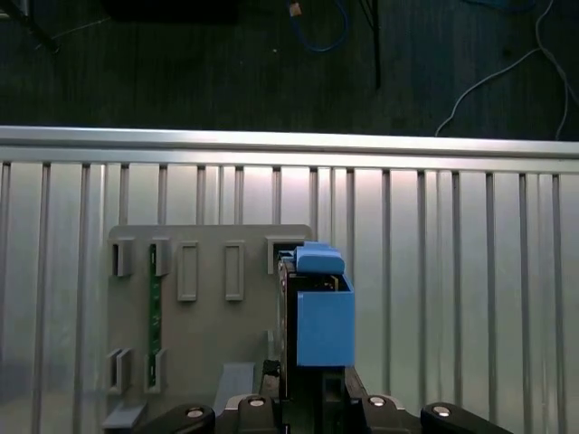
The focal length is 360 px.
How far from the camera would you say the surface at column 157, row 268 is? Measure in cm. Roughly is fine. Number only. 34
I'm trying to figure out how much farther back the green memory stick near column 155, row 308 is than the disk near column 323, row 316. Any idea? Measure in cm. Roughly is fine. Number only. 23
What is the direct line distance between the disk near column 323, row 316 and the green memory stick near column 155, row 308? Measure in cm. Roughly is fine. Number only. 27
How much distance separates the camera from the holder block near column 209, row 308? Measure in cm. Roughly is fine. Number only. 36
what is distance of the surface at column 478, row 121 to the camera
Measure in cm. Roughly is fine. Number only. 127
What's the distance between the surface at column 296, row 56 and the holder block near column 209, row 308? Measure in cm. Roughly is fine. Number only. 110
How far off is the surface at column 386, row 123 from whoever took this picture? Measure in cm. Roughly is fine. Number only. 124
